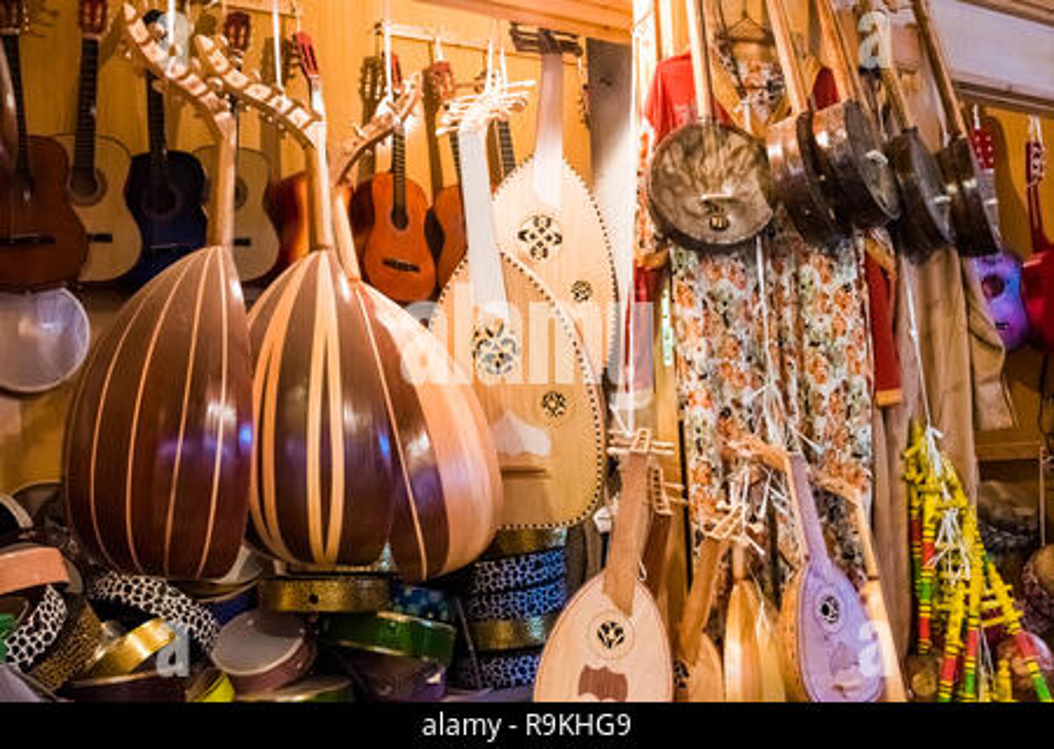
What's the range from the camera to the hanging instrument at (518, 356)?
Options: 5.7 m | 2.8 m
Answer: 2.8 m
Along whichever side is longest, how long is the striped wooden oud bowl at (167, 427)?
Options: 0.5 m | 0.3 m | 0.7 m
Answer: 0.5 m
